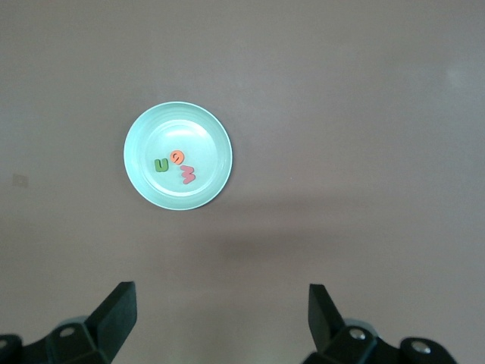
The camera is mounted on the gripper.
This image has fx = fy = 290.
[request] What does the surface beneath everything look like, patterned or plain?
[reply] It is a mostly plain greyish surface with soft shadows and faint smudges.
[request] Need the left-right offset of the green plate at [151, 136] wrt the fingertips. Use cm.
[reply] left by 16.1
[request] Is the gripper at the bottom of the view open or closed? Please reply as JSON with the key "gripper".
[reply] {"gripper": "open"}
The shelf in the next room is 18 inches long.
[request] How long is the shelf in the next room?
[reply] 18 inches
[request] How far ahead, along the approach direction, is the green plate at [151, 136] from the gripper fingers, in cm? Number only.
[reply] 40.3
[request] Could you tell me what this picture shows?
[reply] A round, pale turquoise plate holding a few small colourful letter-like pieces sits on a plain greyish surface, with two dark gripper fingers at the bottom edge.
